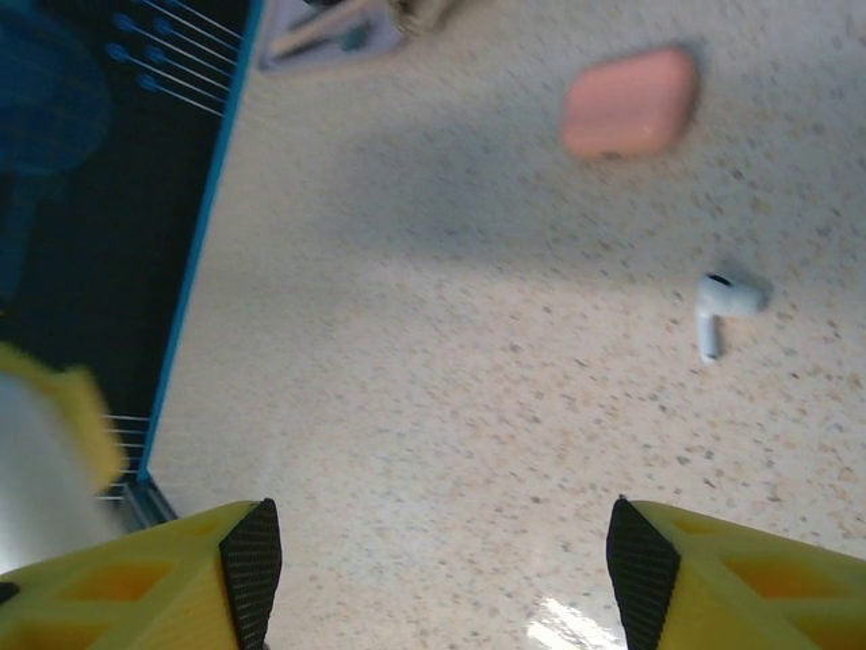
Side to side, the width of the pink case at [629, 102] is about six centimetres.
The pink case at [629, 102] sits twenty-two centimetres from the camera.
